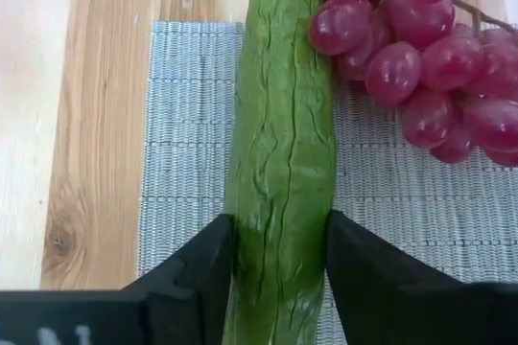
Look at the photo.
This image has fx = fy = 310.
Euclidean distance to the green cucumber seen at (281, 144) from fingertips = 3.0 centimeters
